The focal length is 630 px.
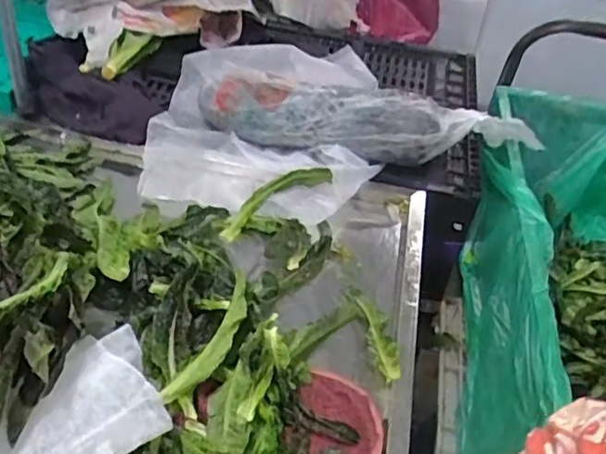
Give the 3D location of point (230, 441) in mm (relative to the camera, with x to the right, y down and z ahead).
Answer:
(-56, 166, 491)

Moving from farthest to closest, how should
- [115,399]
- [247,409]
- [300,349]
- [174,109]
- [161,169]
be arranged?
[174,109]
[161,169]
[300,349]
[247,409]
[115,399]

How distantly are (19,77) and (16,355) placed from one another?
546 millimetres

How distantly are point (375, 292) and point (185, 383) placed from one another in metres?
0.236

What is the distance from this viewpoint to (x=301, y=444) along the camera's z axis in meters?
0.533

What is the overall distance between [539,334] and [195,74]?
1.906ft

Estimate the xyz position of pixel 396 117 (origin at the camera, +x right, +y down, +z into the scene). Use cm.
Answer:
(11.3, -13.3, 76.5)

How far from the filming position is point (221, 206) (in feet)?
2.465

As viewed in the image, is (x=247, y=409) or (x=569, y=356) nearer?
(x=247, y=409)

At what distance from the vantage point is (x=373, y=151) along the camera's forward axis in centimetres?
78.9

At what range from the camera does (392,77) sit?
3.412ft

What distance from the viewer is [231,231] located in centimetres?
71.7

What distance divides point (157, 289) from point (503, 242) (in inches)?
15.83

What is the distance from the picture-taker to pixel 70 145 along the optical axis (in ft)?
2.689

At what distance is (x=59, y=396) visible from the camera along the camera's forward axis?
39.5 cm

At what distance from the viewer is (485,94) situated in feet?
4.073

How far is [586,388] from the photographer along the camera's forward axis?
2.498 ft

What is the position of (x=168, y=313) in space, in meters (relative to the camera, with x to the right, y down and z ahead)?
(-0.126, 0.081, 0.592)

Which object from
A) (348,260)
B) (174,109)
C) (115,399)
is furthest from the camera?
(174,109)

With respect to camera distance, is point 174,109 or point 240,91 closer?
point 240,91

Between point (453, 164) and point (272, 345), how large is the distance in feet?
1.342

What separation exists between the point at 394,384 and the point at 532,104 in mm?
515

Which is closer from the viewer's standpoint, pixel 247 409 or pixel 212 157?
pixel 247 409
